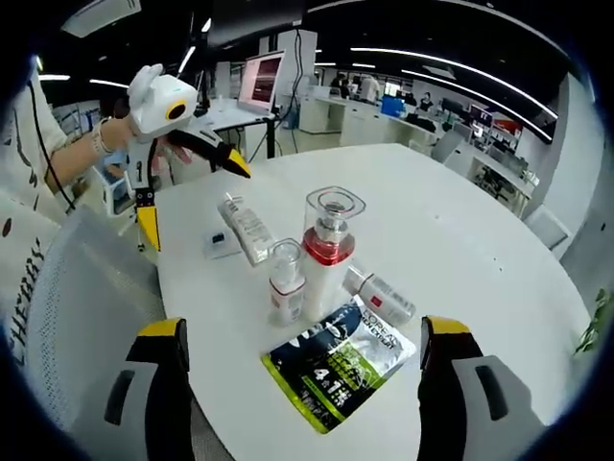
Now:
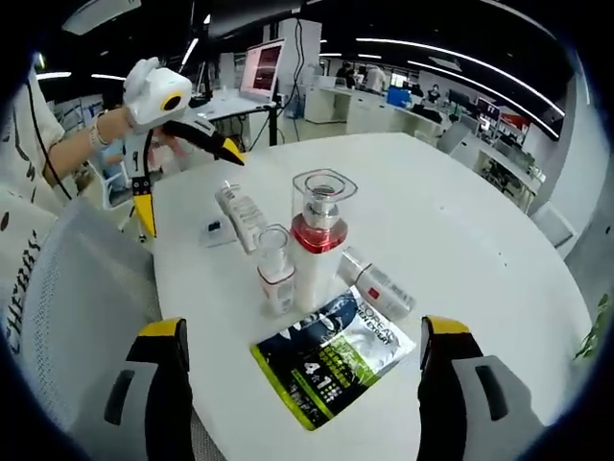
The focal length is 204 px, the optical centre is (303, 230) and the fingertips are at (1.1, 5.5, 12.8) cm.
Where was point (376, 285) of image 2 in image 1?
[378, 293]
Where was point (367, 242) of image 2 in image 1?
[367, 253]
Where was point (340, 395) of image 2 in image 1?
[349, 398]
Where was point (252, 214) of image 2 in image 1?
[255, 227]
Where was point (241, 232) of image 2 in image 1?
[245, 244]
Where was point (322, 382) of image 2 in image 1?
[332, 387]
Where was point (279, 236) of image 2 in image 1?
[292, 249]
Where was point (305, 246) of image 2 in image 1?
[317, 258]
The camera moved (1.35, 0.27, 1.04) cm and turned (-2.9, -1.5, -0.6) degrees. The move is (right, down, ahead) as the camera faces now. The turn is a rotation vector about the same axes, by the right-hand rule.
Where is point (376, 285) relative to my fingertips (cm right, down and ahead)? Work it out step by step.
Same point in image 1: (378, 293)
Lens distortion: small
Without the rotation = (378, 293) rotated by (2.9, 1.5, 0.6) degrees = (382, 283)
Shift in x = 382 - 376 = 6 px, too small to triangulate
Estimated depth ≈ 23.5 cm
Right of the camera ≈ 9.0 cm
Down from the camera ≈ 6.7 cm
From the fingertips = (right, down, depth) - fingertips = (9.0, 6.7, 23.5) - (1.1, 5.5, 12.8) = (7.9, 1.2, 10.7) cm
Would closing now pinch that exact spot? no
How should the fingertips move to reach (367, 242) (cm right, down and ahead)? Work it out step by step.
Same point in image 1: (367, 253)
Lens distortion: small
Without the rotation = (367, 253) rotated by (2.9, 1.5, 0.6) degrees = (372, 243)
Shift in x = 372 - 367 = 5 px, too small to triangulate
Estimated depth ≈ 32.5 cm
Right of the camera ≈ 10.6 cm
Down from the camera ≈ 1.9 cm
From the fingertips = (right, down, depth) - fingertips = (10.6, 1.9, 32.5) - (1.1, 5.5, 12.8) = (9.5, -3.6, 19.7) cm
Would closing now pinch that exact spot? no
